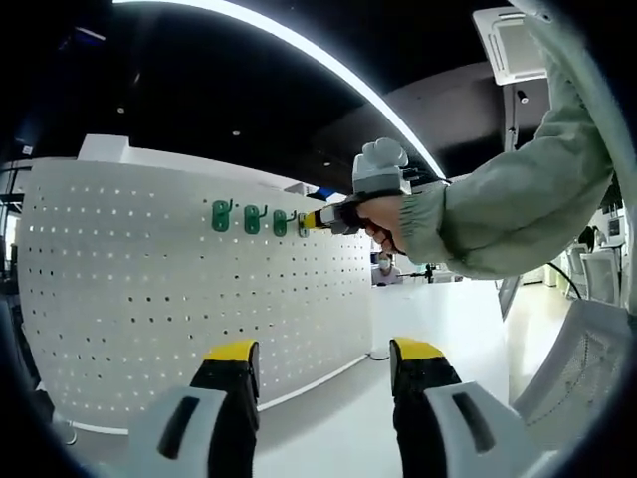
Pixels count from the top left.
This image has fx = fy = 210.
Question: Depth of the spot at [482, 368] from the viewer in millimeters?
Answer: 279

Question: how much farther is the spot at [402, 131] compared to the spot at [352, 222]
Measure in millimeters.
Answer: 2036

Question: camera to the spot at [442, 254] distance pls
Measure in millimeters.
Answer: 196

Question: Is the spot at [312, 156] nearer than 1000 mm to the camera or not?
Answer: No

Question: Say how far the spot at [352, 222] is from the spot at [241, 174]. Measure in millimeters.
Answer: 3037

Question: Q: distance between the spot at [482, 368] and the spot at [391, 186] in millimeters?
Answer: 409

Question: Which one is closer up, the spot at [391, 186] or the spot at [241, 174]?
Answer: spot at [391, 186]

